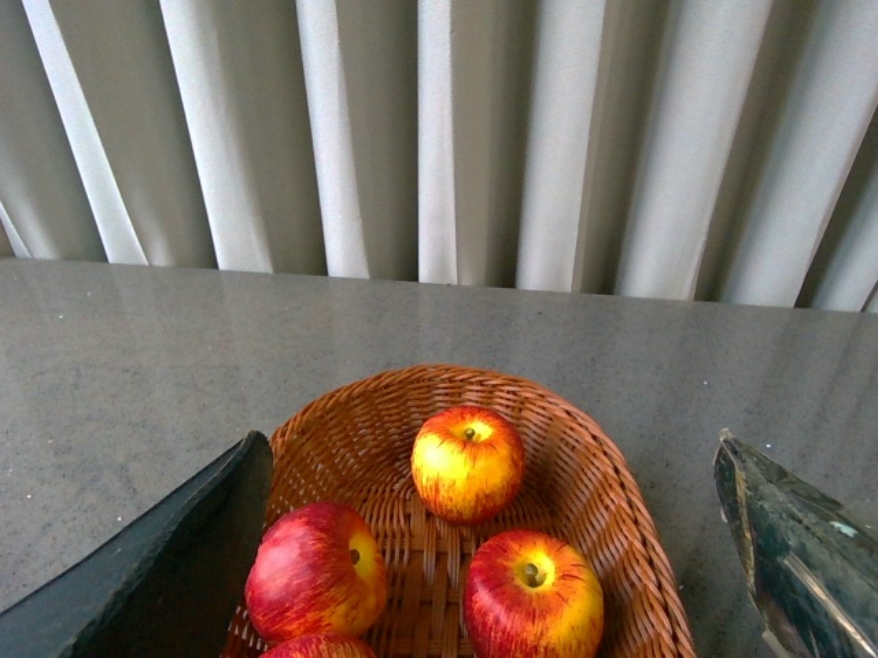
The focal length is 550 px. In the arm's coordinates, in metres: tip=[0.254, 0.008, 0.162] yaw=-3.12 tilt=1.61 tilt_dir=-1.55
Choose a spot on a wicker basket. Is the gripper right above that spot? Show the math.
Wicker basket: pixel (343, 451)
Going straight down, the gripper lands: below the image
Error right in the image: about -0.072 m
Error up in the image: about 0.235 m
Image right, in the arm's axes = (cos(yaw), sin(yaw)) = (cos(-3.12), sin(-3.12)) = (-1.000, -0.022)
Image up, in the arm's axes = (-sin(yaw), cos(yaw)) = (0.022, -1.000)
Move = error right * image right + error up * image up = -0.072 * (-1.000, -0.022) + 0.235 * (0.022, -1.000) = (0.077, -0.233) m
New position = tip + move = (0.254, 0.008) + (0.077, -0.233) = (0.331, -0.225) m
Distance to move = sqrt(0.077^2 + (-0.233)^2) = 0.245 m
Lined up (within 0.02 m)? 0.245 >= 0.02, so no
